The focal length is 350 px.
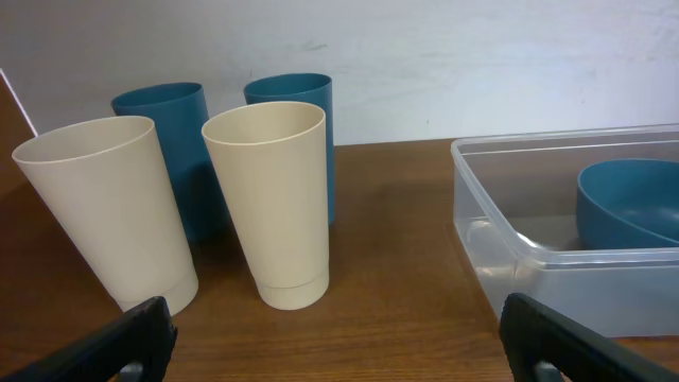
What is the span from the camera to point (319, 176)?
0.836 ft

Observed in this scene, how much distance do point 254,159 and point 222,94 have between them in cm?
42.2

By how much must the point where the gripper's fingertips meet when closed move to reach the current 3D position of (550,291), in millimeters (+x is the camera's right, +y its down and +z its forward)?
(141, 33, 133)

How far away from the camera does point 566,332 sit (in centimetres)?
7.1

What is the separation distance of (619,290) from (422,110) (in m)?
0.427

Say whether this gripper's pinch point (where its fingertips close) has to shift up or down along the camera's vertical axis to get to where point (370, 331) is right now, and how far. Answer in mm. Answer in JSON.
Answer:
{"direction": "down", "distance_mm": 82}

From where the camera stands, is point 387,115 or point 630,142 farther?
point 387,115

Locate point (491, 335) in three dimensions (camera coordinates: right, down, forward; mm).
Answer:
(120, 115, 273)

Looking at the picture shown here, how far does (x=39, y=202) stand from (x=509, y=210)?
67.0 cm

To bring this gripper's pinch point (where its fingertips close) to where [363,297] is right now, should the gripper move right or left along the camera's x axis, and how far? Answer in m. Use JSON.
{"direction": "right", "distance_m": 0.021}

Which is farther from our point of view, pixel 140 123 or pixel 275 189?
pixel 140 123

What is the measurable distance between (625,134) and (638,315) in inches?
7.73

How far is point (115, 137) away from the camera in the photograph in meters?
0.283

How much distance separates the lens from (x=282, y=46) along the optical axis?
545 millimetres

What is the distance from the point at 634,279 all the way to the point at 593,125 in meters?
0.499

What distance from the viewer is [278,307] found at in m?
0.312

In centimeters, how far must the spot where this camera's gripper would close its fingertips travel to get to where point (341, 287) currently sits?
24.2

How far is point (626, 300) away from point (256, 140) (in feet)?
0.978

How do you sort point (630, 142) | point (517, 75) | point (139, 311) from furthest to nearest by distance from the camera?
point (517, 75) → point (630, 142) → point (139, 311)

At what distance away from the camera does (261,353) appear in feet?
0.901

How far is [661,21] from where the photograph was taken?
51.9 centimetres

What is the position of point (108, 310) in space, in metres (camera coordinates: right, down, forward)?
(-0.222, 0.113, 0.325)

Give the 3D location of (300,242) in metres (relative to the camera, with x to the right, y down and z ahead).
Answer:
(-0.032, 0.040, 0.270)

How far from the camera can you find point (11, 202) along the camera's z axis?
1.743 ft

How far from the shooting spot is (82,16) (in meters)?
0.526

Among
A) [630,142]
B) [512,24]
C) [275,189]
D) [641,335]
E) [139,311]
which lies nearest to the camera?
[139,311]

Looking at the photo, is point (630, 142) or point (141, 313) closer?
point (141, 313)
